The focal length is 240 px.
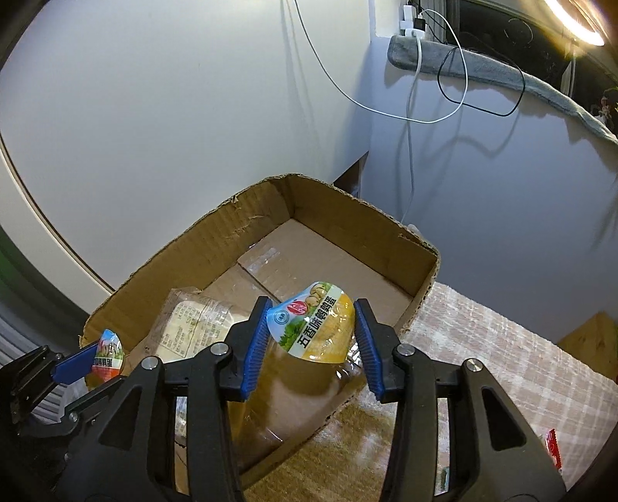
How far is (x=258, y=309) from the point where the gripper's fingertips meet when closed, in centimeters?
3.6

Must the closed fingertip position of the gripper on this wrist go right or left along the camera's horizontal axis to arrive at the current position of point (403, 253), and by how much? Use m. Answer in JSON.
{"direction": "right", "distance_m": 0.068}

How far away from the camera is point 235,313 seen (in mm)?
155

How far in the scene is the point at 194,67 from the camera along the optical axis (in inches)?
6.70

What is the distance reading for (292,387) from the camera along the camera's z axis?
5.90 inches

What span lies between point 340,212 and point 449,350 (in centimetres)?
15.1

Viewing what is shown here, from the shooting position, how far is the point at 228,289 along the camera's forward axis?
0.210 meters

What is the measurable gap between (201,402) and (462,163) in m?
0.600

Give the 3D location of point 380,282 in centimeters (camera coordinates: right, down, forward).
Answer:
(6.0, 3.3, 19.9)

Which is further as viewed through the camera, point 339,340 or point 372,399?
point 372,399

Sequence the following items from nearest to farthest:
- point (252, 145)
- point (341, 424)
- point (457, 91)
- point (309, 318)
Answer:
point (309, 318)
point (341, 424)
point (252, 145)
point (457, 91)

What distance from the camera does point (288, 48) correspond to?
24.5 centimetres

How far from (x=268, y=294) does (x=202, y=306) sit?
6.5 centimetres

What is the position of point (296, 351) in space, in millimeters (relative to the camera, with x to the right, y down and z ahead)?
(-6, 49, 101)

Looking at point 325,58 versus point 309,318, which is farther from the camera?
point 325,58

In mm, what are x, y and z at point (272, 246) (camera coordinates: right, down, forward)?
(-38, 2, 234)

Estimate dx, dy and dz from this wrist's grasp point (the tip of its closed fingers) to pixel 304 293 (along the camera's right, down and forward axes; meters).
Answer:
(-0.004, -0.012, -0.013)

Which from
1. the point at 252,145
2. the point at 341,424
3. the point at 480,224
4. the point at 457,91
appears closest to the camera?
the point at 341,424

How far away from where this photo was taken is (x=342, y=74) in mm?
361

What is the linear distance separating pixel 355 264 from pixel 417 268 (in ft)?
0.210

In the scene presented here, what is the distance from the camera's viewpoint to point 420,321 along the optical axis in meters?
0.176

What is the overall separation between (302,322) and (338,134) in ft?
1.424

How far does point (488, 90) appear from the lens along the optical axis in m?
0.296

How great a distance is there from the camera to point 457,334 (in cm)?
16.3

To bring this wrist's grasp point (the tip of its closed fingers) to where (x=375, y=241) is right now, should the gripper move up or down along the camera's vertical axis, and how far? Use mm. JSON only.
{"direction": "up", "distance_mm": 38}

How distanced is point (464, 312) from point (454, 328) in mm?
19

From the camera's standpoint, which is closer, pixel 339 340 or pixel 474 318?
pixel 339 340
